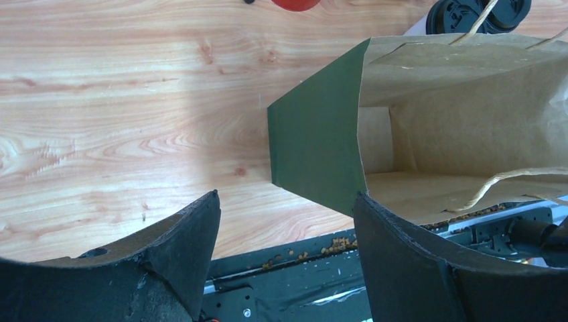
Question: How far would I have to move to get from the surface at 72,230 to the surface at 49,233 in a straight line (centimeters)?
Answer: around 2.3 cm

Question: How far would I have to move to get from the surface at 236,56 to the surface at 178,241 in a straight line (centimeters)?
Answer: around 36.6 cm

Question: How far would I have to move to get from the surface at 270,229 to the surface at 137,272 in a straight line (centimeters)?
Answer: around 36.6 cm

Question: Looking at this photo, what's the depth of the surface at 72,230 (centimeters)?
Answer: around 35.3 cm

